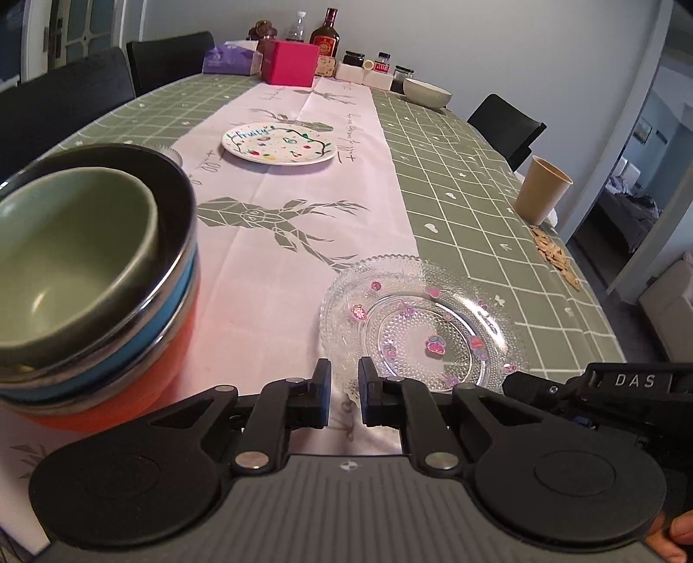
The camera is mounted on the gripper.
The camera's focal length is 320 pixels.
Can you tell me whether the spot at pixel (463, 413) or the spot at pixel (232, 220) is closer to the camera?
the spot at pixel (463, 413)
Can you tell me whether the spot at pixel (574, 256) or the spot at pixel (366, 383) is closer to the camera?
the spot at pixel (366, 383)
Can you tell me whether the spot at pixel (571, 299) or the spot at pixel (329, 131) is closer to the camera?
the spot at pixel (571, 299)
distance from camera to the spot at pixel (553, 197)? No need to be exact. Spell it out.
thirty-eight centimetres
How far is the spot at pixel (553, 197) from the spot at pixel (329, 131)? No need to be exact. Spell it out.
thirty-five centimetres
What's the length of the vector from the spot at pixel (571, 299) to the spot at pixel (463, 413)? No need to be exact. Spell it out.
thirty-one centimetres
